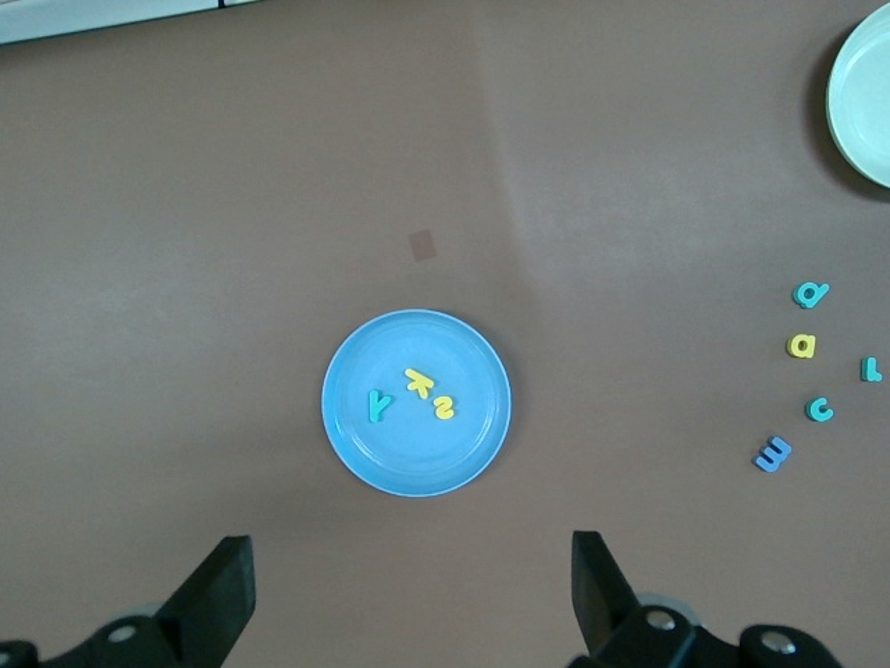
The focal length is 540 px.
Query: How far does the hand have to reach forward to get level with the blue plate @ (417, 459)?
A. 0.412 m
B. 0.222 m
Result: A
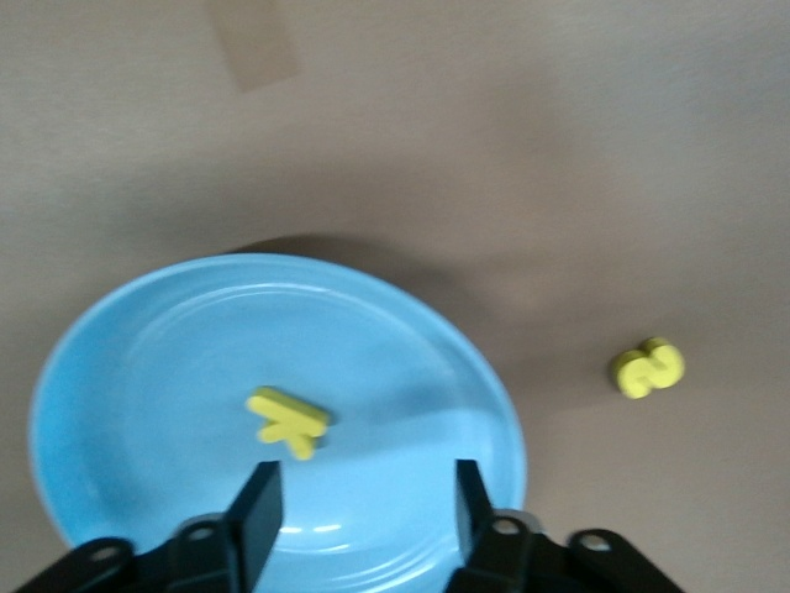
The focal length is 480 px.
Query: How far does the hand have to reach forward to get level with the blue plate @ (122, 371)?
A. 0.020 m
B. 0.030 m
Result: B
